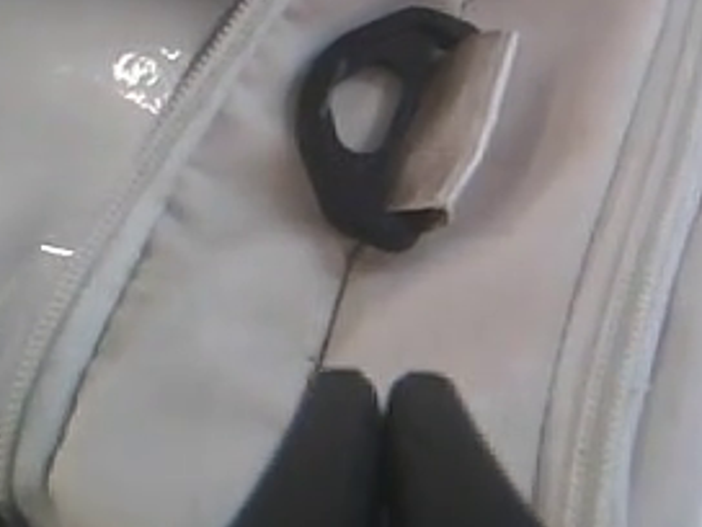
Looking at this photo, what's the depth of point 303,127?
The camera is 22.5 centimetres from point 303,127.
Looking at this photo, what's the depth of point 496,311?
The camera is 20.2 centimetres from point 496,311.
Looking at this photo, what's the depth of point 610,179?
The camera is 21.3 centimetres from point 610,179.
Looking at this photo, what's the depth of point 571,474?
The camera is 18.8 centimetres from point 571,474.
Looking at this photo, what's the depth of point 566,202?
The camera is 21.1 centimetres from point 566,202.
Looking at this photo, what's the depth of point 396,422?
The camera is 10.6 centimetres from point 396,422.
